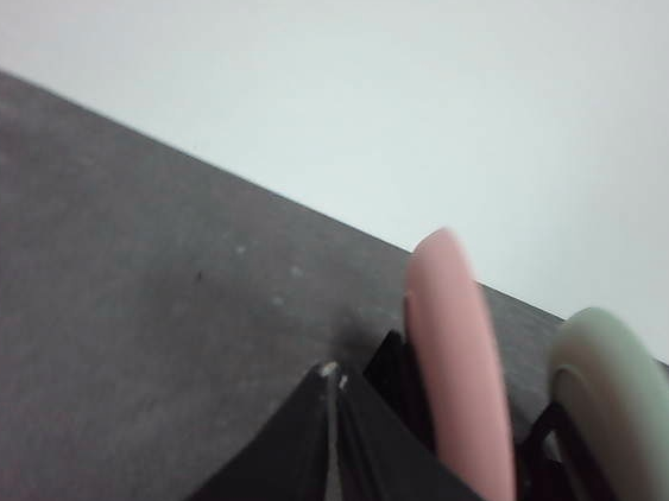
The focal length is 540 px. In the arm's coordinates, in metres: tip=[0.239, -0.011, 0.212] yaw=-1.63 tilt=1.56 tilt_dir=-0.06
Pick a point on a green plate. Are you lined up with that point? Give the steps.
Green plate: at (626, 416)
Spot straight below the gripper: below the picture
Error right in the picture ≈ 0.216 m
Error up in the picture ≈ 0.164 m
Picture right, in the arm's axes = (cos(yaw), sin(yaw)) = (cos(-1.63), sin(-1.63)) = (-0.059, -0.998)
Picture up, in the arm's axes = (-sin(yaw), cos(yaw)) = (0.998, -0.059)
Move = error right * picture right + error up * picture up = 0.216 * (-0.059, -0.998) + 0.164 * (0.998, -0.059) = (0.151, -0.225) m
Target = tip + move = (0.239, -0.011) + (0.151, -0.225) = (0.390, -0.236) m
Length of the move = sqrt(0.151^2 + (-0.225)^2) = 0.271 m
Lined up (within 0.02 m)? 0.271 >= 0.02, so no
